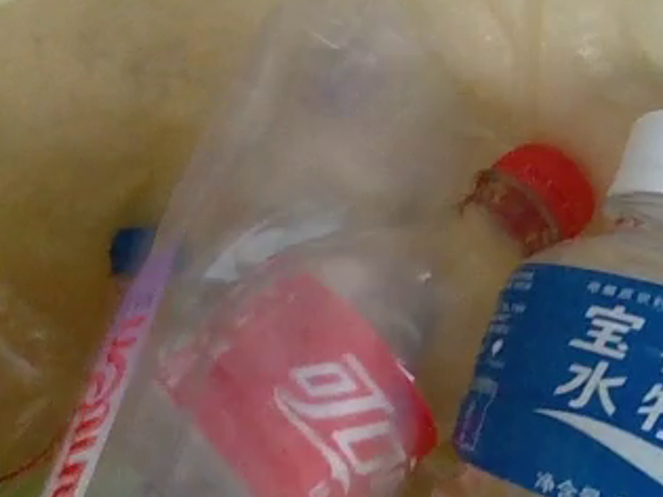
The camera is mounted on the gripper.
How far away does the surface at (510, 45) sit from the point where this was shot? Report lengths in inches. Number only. 9.1
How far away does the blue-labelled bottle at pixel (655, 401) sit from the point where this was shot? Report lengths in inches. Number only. 6.5
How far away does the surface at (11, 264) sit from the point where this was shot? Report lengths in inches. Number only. 11.0
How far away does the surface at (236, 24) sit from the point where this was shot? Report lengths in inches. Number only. 9.4
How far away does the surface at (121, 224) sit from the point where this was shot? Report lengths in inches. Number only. 12.1
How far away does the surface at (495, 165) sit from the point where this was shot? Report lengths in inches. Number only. 9.9
